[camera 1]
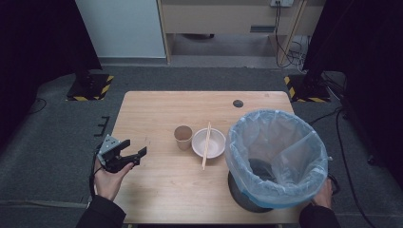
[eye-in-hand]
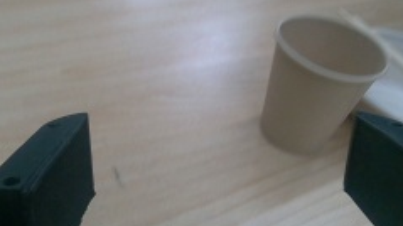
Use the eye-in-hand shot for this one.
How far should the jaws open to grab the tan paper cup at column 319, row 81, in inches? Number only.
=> 2.5
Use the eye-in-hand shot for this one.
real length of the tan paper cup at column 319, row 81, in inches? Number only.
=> 3.9
